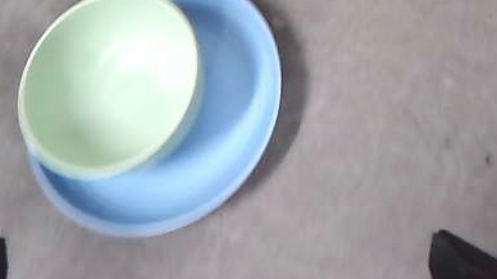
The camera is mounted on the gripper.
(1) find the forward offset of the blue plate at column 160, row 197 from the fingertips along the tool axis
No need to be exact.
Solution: about 10 in
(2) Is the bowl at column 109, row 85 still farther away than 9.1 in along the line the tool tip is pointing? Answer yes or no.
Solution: yes
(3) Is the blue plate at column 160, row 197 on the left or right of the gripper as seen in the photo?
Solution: left
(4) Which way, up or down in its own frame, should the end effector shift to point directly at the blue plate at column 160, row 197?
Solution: down
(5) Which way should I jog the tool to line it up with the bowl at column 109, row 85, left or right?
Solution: left
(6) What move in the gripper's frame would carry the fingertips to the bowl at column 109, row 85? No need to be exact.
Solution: 3 in left; 3 in down; 12 in forward
